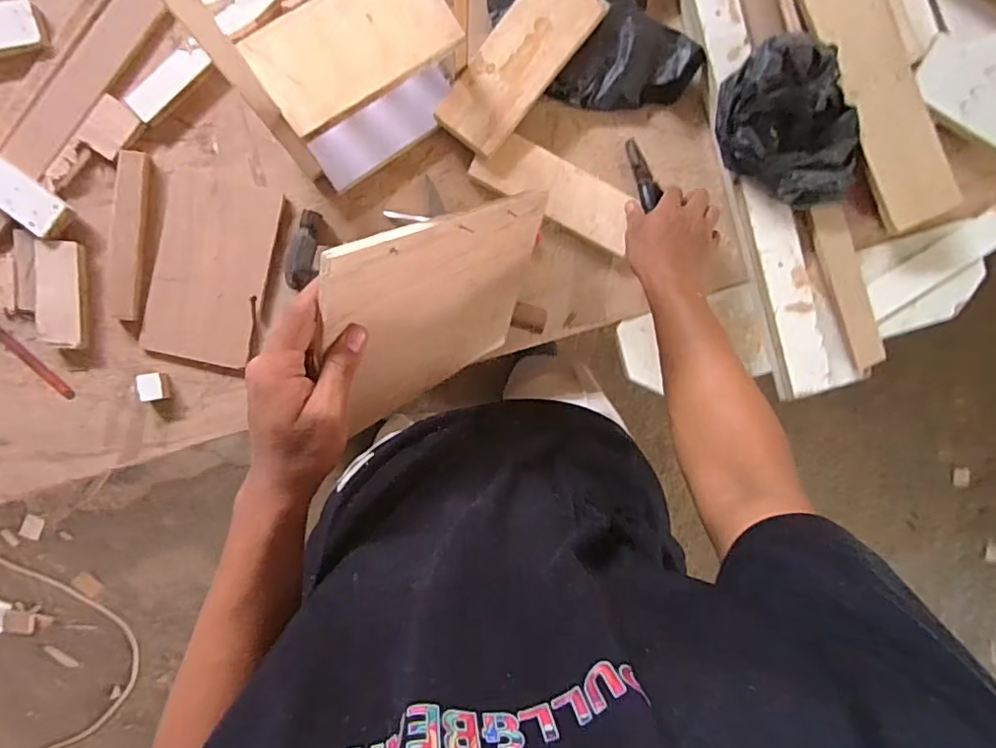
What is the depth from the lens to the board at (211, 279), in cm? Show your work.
Edges: (231, 165), (195, 363)
Real span parallel to the image plane ≈ 23.3 cm
Span in the image = √((231 - 195)² + (363 - 165)²) = 201 px
Focal length ≈ 570 px
Distance = focal length × real span / span in the image = 570 × 23.3 / 201 = 66.1 cm
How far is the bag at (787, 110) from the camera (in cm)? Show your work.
Edges: (793, 32), (793, 208)
Real span parallel to the image plane ≈ 20.1 cm
Span in the image = 208 - 32 = 176 px
Distance = focal length × real span / span in the image = 570 × 20.1 / 176 = 65.1 cm
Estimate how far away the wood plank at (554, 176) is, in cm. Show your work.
Edges: (472, 160), (624, 240)
Real span parallel to the image plane ≈ 20.4 cm
Span in the image = √((624 - 472)² + (240 - 160)²) = 172 px
Distance = focal length × real span / span in the image = 570 × 20.4 / 172 = 67.6 cm
